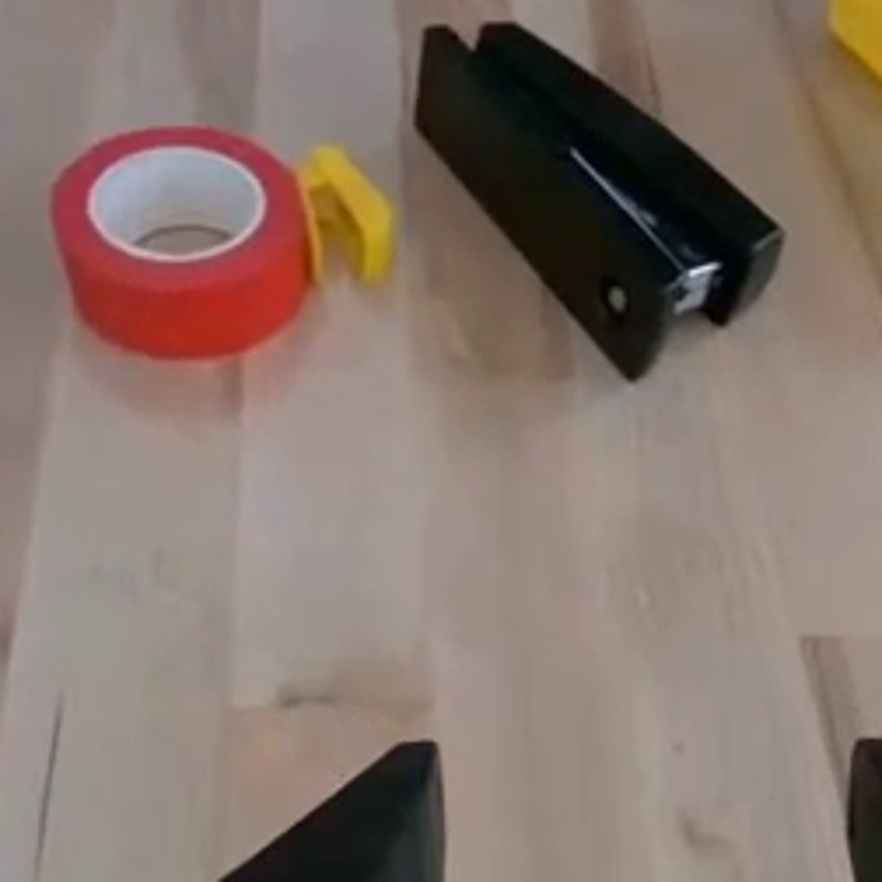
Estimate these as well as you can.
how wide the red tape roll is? about 2.3 inches
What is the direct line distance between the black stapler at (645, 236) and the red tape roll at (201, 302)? about 4.5 inches
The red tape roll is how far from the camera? about 10.9 inches
